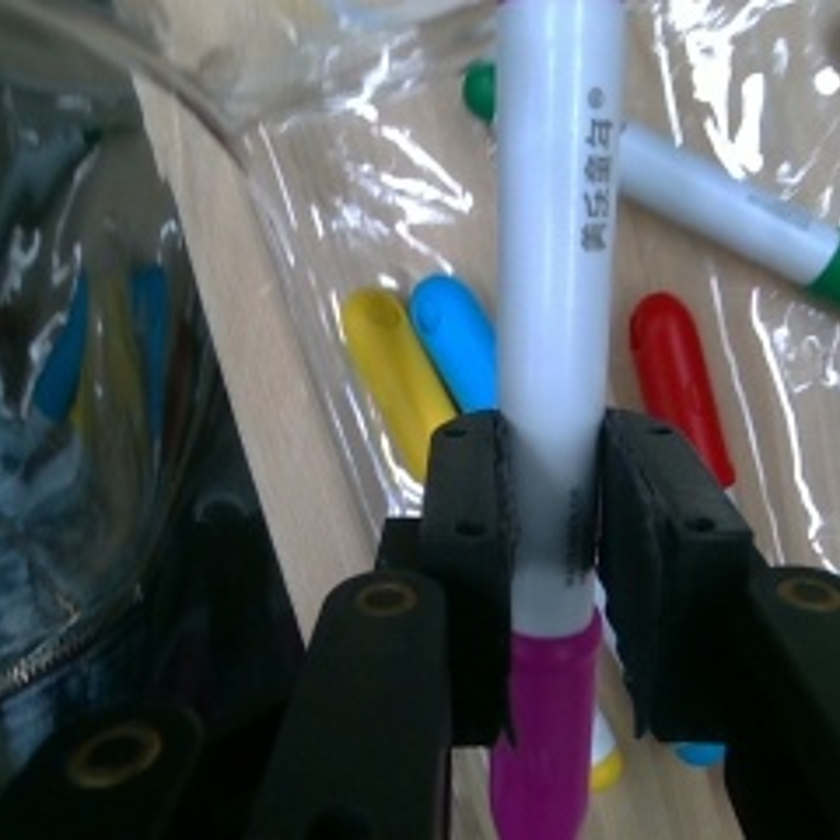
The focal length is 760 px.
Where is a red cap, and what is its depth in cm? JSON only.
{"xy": [680, 400], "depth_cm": 17.5}
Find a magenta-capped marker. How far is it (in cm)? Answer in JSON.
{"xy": [540, 789], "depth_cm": 9.9}
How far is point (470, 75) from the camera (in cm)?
17.4
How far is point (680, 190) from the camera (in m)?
0.168
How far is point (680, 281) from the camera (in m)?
0.183
